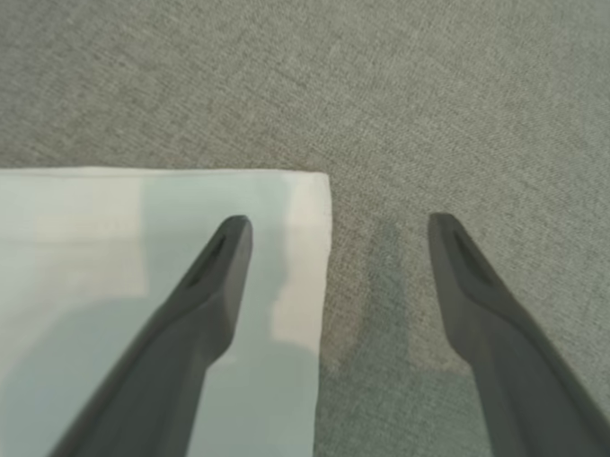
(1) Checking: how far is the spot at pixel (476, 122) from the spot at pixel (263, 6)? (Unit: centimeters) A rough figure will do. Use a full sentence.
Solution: The 3D distance between the spot at pixel (476, 122) and the spot at pixel (263, 6) comes to 8cm.
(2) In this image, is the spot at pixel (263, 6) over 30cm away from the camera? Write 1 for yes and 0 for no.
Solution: 0
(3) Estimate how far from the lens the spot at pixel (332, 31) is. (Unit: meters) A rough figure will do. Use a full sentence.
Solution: From where the picture was taken, the spot at pixel (332, 31) is about 0.14m away.
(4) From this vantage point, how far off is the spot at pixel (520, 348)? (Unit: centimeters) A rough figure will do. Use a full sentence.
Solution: Looking through the camera, the spot at pixel (520, 348) is about 8cm away.
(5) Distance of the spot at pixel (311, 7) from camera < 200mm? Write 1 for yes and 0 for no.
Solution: 1
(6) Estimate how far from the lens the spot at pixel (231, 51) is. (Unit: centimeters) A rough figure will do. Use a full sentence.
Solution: The spot at pixel (231, 51) lies at roughly 13cm from the camera.
